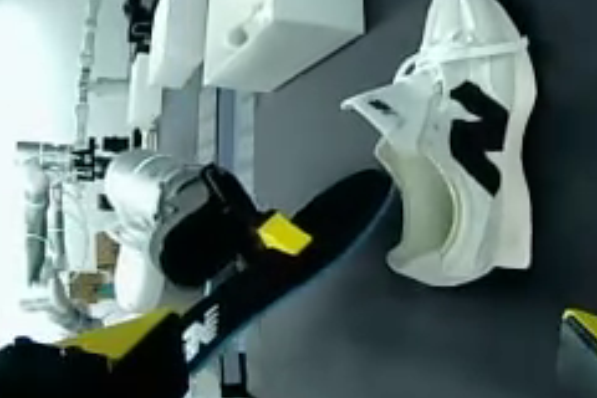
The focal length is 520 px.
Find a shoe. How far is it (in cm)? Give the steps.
Location: (448, 120)
Edges: (377, 154), (528, 114)
Apparent span = sqrt((528 - 377)^2 + (154 - 114)^2) = 156 px
True span: about 14.1 cm
Depth = focal length * true span / apparent span = 520 * 14.1 / 156 = 47.0 cm
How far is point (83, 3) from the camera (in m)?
4.36
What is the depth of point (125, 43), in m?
4.40
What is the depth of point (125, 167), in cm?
60.1
